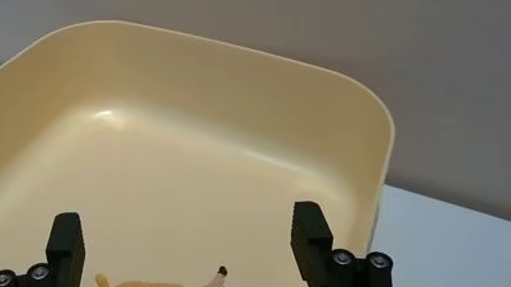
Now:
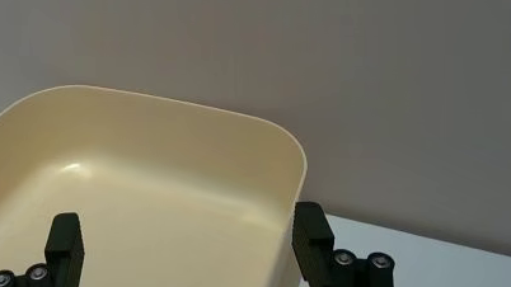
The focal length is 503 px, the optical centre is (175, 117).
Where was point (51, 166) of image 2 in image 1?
[80, 112]
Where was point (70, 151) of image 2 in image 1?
[101, 97]
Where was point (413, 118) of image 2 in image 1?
out of view
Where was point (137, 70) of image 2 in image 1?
[190, 6]
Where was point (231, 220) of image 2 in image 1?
[287, 187]
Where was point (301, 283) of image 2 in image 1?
hidden
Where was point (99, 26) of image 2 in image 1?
out of view
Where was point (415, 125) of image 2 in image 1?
out of view
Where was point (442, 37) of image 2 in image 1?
out of view
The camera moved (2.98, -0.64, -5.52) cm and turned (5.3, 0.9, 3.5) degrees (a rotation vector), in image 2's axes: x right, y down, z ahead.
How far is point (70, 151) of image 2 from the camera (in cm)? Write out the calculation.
Match in image 1: (101, 97)
Lens distortion: small
Corrected for the turn = (101, 97) rotated by (-5.3, -0.9, -3.5) degrees = (93, 148)
Disparity in x = 93 - 70 = 23 px
Pixels from centre = 93 - 175 = -82 px
Depth = (focal length · move right - pixels from centre · move ahead) / disparity = (503 · 2.98 - (-82) · (-5.52)) / 23 = (1498.94 - 452.64) / 23 = 1046.3 / 23 = 45.5 cm
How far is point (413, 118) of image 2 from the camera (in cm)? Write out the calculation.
Match in image 1: out of view, so can't triangulate
Depth by eye ≈ 31.3 cm
